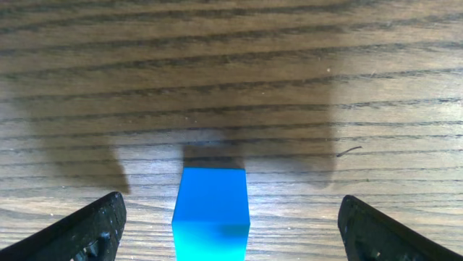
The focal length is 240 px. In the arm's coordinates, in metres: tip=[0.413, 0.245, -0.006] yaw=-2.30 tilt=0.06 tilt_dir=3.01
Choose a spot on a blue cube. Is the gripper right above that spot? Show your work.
Blue cube: at (211, 222)
Going straight down, the gripper lands at: (231, 206)
Gap right in the image ≈ -0.006 m
Gap up in the image ≈ 0.013 m (measured in the arm's xy plane; from this camera angle, the point appears below the landing spot)
Image right, in the arm's axes = (cos(yaw), sin(yaw)) = (cos(-2.30), sin(-2.30)) = (-0.666, -0.746)
Image up, in the arm's axes = (-sin(yaw), cos(yaw)) = (0.746, -0.666)
Move = gap right * image right + gap up * image up = -0.006 * (-0.666, -0.746) + 0.013 * (0.746, -0.666) = (0.014, -0.004) m
Goal = tip + move = (0.413, 0.245) + (0.014, -0.004) = (0.427, 0.241) m
Distance to move = sqrt(0.014^2 + (-0.004)^2) = 0.015 m
Lined up (within 0.02 m)? 0.015 < 0.02, so yes
